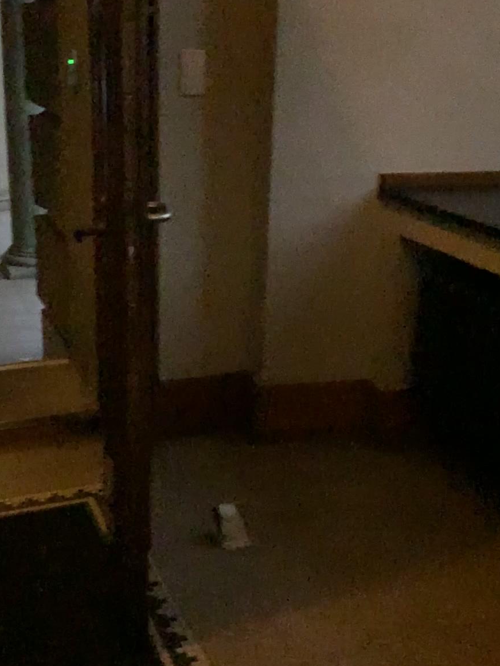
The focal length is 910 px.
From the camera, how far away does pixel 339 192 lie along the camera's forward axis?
3043 mm

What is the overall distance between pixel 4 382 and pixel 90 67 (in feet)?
6.70

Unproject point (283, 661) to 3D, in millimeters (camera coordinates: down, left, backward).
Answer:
(766, -79, -2124)

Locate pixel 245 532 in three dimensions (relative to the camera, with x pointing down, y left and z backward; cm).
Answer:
(59, 1, -267)

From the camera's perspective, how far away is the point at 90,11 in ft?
5.63

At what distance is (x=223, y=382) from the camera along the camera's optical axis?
3308mm

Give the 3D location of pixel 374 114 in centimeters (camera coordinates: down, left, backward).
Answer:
(-71, -41, -299)

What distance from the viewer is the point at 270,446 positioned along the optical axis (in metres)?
3.21

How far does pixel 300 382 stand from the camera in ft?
10.6

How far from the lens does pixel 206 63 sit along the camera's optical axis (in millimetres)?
2916

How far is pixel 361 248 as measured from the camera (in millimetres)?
3125

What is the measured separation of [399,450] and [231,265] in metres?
0.87

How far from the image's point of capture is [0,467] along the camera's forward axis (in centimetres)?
297

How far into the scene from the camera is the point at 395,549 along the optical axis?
261 cm

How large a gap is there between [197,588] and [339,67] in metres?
1.66

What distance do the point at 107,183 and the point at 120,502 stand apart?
2.38ft
